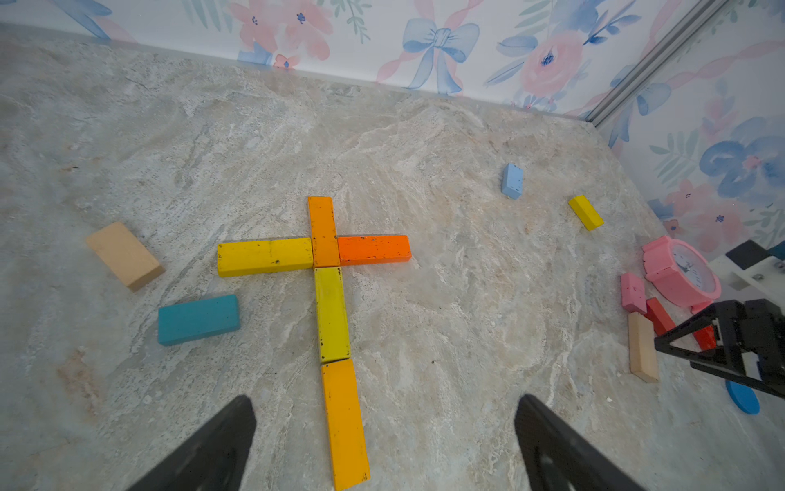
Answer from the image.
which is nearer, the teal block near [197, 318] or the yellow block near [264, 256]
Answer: The closer one is the teal block.
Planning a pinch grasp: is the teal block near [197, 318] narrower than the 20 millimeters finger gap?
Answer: No.
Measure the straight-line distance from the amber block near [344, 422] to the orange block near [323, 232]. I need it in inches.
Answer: It's about 7.0 inches.
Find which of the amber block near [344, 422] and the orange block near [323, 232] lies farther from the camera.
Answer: It would be the orange block.
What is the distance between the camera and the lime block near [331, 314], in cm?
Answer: The depth is 27.4 centimeters.
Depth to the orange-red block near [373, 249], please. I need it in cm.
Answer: 32.1 centimeters or so.
